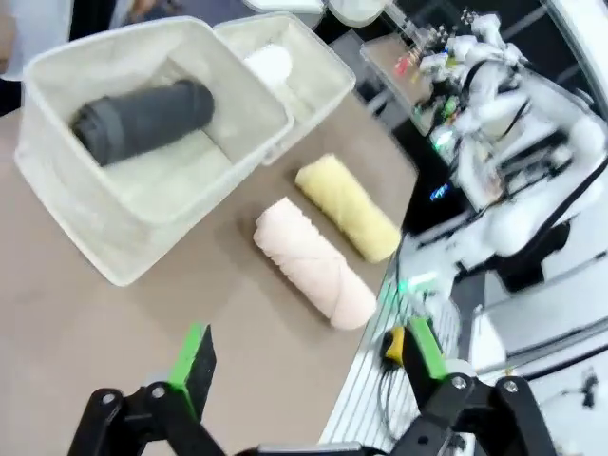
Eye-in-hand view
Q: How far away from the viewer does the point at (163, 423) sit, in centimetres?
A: 8.4 cm from the camera.
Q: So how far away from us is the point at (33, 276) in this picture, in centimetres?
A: That's 26.9 cm.
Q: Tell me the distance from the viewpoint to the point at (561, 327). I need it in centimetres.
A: The point at (561, 327) sits about 211.6 cm away.
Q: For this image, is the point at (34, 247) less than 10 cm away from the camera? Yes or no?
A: no
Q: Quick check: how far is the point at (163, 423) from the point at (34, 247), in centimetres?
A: Roughly 31.0 cm.
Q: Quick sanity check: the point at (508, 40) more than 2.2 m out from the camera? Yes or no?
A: yes
